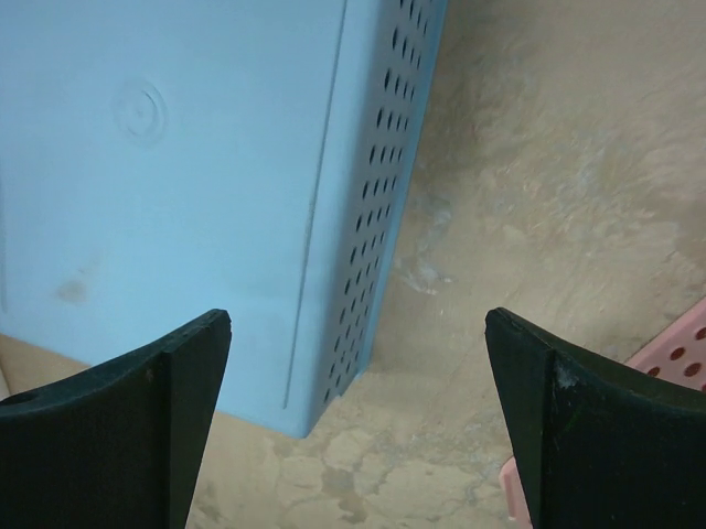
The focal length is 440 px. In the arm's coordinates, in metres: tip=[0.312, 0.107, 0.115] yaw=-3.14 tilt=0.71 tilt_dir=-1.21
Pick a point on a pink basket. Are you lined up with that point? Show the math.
Pink basket: at (675, 357)
Where the gripper would land if lowered straight down: (412, 255)
Offset right in the picture ≈ 0.139 m
Offset up in the picture ≈ -0.046 m
Picture right, in the arm's axes = (cos(yaw), sin(yaw)) = (cos(-3.14), sin(-3.14)) = (-1.000, -0.002)
Picture up, in the arm's axes = (-sin(yaw), cos(yaw)) = (0.002, -1.000)
Move = offset right × picture right + offset up × picture up = 0.139 × (-1.000, -0.002) + (-0.046) × (0.002, -1.000) = (-0.139, 0.046) m
Target = tip + move = (0.312, 0.107) + (-0.139, 0.046) = (0.173, 0.153) m
Length of the move = √((-0.139)² + 0.046²) = 0.146 m
Lined up (within 0.02 m)? 0.146 ≥ 0.02, so no
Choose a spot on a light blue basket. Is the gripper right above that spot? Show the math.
Light blue basket: at (206, 154)
Where the gripper would land if lowered straight down: (412, 255)
Offset right in the picture ≈ -0.070 m
Offset up in the picture ≈ 0.055 m
Picture right, in the arm's axes = (cos(yaw), sin(yaw)) = (cos(-3.14), sin(-3.14)) = (-1.000, -0.002)
Picture up, in the arm's axes = (-sin(yaw), cos(yaw)) = (0.002, -1.000)
Move = offset right × picture right + offset up × picture up = -0.070 × (-1.000, -0.002) + 0.055 × (0.002, -1.000) = (0.070, -0.055) m
Target = tip + move = (0.312, 0.107) + (0.070, -0.055) = (0.382, 0.052) m
Length of the move = √(0.070² + (-0.055)²) = 0.089 m
Lined up (within 0.02 m)? 0.089 ≥ 0.02, so no
